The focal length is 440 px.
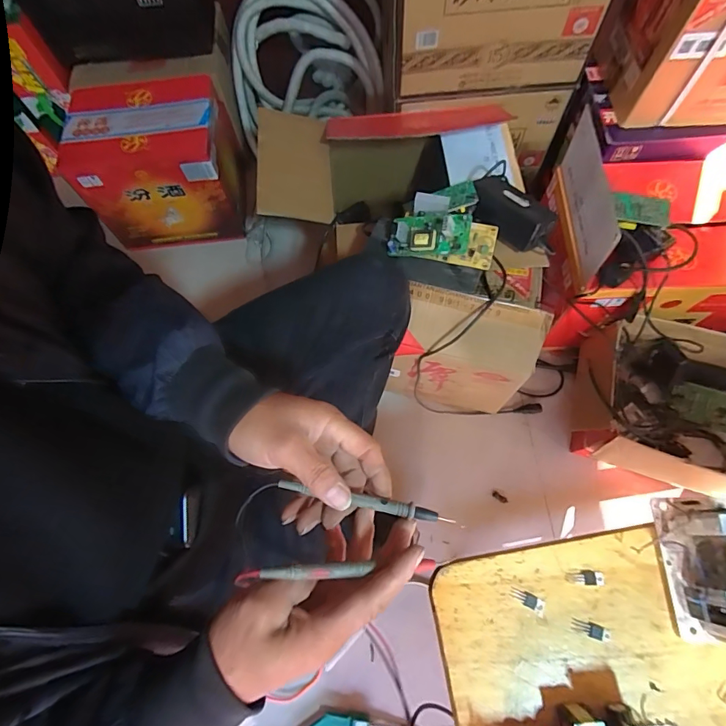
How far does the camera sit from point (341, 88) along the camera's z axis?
1241 mm

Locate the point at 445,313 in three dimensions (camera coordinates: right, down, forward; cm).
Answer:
(13.1, -7.8, 69.9)

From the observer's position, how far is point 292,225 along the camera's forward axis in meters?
1.157

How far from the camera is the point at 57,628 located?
26.4 cm

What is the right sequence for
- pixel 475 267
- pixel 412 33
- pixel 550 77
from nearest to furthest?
pixel 475 267 < pixel 412 33 < pixel 550 77

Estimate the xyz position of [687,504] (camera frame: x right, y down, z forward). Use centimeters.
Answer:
(27.8, 12.1, 37.6)

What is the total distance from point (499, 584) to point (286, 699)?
0.655 metres

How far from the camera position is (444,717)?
794mm

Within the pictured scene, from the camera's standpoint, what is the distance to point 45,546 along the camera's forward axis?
0.247 metres

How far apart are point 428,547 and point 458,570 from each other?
22.27 inches

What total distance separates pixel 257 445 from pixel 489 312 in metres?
0.462

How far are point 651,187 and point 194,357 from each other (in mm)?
922

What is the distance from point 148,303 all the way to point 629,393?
0.907 meters

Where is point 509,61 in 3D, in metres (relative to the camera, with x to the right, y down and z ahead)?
(0.287, -0.588, 0.856)

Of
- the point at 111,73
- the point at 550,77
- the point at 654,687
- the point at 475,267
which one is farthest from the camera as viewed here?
the point at 111,73

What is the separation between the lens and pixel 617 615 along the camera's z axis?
363 mm

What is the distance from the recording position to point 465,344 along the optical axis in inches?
27.80

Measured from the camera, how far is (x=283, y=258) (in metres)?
1.166

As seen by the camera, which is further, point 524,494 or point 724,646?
point 524,494

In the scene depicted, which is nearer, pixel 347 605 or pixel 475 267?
pixel 347 605

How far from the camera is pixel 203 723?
0.930ft

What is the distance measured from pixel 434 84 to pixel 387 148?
0.564 feet

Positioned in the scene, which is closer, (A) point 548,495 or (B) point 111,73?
(A) point 548,495
